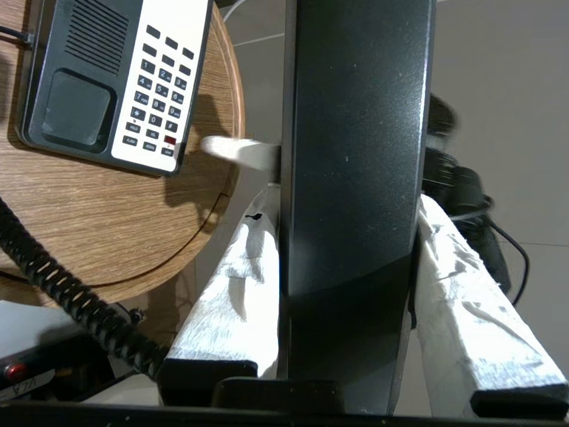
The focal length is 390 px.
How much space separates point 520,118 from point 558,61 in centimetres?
11.9

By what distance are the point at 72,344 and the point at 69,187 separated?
19.61 inches

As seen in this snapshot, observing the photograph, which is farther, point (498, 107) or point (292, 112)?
point (498, 107)

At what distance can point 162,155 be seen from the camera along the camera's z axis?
0.419 metres

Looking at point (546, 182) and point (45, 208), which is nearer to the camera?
point (45, 208)

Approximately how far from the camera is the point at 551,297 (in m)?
0.752

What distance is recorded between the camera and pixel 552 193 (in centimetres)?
73.3

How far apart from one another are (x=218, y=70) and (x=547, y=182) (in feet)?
2.185

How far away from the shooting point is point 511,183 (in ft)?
2.528

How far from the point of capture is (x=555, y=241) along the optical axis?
2.424 feet

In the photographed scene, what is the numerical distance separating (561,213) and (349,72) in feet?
2.694

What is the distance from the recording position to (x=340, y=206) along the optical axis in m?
0.114

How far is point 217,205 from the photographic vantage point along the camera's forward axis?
537 mm

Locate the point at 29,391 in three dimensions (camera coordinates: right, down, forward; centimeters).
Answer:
(-43.9, 30.8, 68.1)

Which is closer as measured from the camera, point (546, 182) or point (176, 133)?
point (176, 133)

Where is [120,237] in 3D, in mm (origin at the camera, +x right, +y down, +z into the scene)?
(-175, 26, 420)

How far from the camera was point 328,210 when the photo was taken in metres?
0.114
